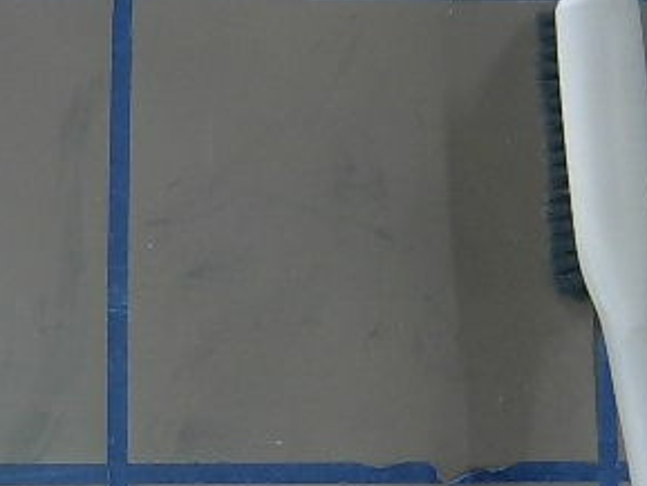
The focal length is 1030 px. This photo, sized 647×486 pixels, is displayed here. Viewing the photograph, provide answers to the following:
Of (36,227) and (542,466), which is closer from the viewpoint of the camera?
(36,227)

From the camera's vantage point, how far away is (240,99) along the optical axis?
0.512 m

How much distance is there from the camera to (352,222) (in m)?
0.518

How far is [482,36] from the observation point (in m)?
0.531

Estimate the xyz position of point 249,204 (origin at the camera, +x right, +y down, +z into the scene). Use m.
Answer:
(-0.037, -0.019, 0.511)

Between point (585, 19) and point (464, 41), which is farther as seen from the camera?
point (464, 41)

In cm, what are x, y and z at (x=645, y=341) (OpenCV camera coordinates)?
(14.0, 4.3, 47.7)

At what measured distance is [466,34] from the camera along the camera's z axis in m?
0.529

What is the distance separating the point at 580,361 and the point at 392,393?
9.5 centimetres

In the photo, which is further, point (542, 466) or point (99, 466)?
point (542, 466)

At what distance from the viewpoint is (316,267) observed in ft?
1.689

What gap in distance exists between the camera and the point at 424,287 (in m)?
0.523

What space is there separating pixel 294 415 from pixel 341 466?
33mm

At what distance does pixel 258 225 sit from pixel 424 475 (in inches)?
5.72

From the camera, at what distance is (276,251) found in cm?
51.2

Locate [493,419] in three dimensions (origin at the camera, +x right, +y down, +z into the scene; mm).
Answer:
(82, 86, 525)

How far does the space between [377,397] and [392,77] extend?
0.521 ft

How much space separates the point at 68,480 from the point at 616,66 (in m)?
0.320

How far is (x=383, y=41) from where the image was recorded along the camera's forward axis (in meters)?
0.523

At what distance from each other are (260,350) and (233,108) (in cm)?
12.0

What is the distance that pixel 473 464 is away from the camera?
52.3cm
